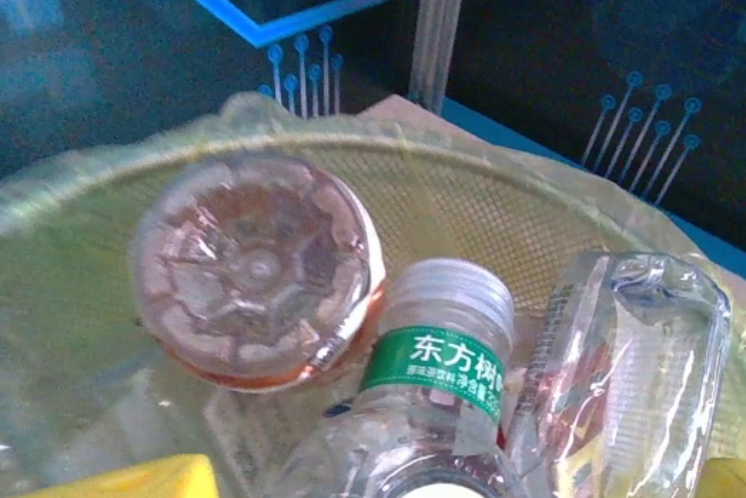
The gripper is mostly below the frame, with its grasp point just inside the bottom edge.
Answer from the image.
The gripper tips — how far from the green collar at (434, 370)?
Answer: 2.0 inches.
